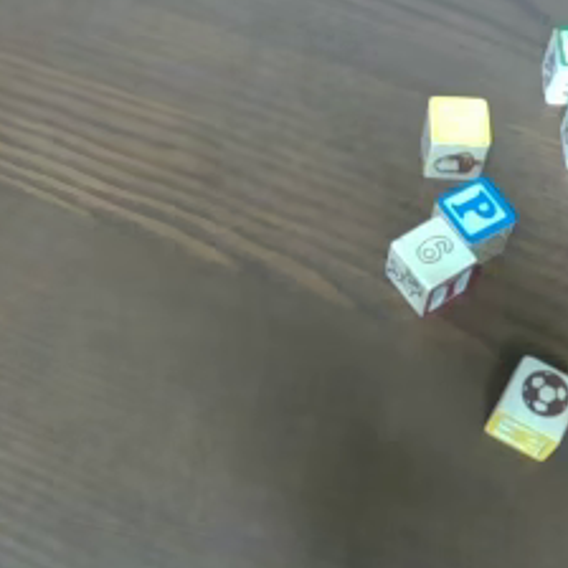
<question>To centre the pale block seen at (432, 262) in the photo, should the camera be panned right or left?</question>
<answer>right</answer>
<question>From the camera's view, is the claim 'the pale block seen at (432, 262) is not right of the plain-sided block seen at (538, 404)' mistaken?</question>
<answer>no</answer>
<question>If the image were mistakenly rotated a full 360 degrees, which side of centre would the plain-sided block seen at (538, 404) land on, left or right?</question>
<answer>right</answer>
